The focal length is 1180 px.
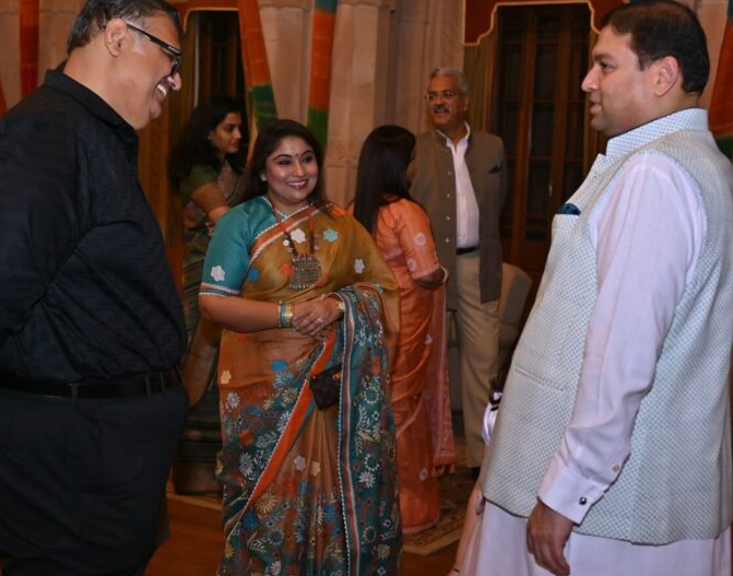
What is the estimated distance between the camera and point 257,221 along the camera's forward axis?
3562 millimetres

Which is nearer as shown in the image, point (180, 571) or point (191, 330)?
point (180, 571)

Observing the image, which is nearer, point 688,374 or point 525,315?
point 688,374

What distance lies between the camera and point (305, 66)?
765 cm

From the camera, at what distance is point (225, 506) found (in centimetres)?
351

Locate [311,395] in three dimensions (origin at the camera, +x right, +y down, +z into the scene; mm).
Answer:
(-159, 312, 3436)

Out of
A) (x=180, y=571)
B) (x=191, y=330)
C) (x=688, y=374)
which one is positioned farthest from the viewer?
(x=191, y=330)

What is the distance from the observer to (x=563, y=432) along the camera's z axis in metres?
1.95

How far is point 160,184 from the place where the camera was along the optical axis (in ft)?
29.3

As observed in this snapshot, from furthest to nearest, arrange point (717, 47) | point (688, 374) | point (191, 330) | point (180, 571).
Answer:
point (717, 47) > point (191, 330) > point (180, 571) > point (688, 374)

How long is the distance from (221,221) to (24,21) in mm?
3747

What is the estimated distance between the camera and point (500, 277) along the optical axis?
18.1ft

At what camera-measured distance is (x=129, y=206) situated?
7.02 feet

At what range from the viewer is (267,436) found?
3.44 m

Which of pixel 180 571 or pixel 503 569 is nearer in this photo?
pixel 503 569

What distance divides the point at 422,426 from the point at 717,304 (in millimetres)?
2766

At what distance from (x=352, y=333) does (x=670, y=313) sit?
5.64ft

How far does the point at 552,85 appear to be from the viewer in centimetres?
786

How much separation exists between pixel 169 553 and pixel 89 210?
2.48 metres

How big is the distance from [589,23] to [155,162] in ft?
11.2

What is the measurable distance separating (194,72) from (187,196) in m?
3.97

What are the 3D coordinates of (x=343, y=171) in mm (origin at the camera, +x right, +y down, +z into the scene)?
(-145, -736, 7434)

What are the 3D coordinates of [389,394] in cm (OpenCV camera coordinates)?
(7, 33, 362)
